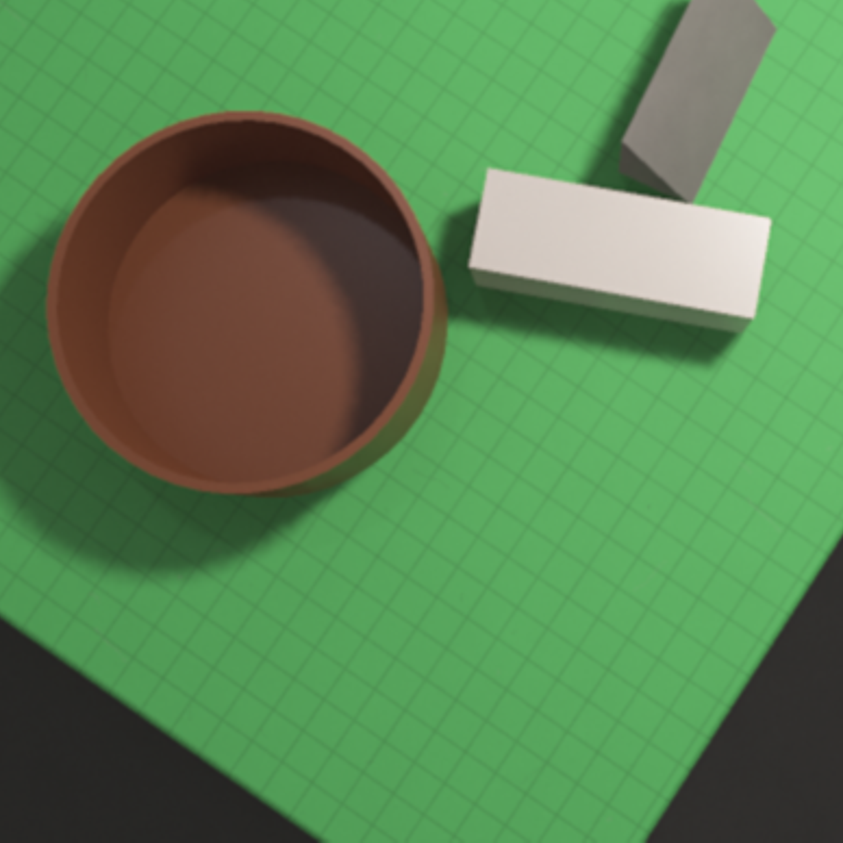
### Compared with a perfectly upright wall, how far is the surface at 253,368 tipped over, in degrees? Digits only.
90

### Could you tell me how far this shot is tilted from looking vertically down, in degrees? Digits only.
7

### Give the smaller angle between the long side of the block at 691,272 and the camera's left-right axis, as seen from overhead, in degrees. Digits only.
11

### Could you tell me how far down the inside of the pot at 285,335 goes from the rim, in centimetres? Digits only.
6.9

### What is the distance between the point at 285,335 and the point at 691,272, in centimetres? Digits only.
17.6

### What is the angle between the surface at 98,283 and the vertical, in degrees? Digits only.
0

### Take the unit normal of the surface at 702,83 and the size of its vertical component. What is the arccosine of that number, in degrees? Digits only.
58

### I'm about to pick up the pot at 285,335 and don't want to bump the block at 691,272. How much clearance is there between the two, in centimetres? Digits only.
1.3

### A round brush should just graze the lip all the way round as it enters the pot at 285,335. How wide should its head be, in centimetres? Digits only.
14.0

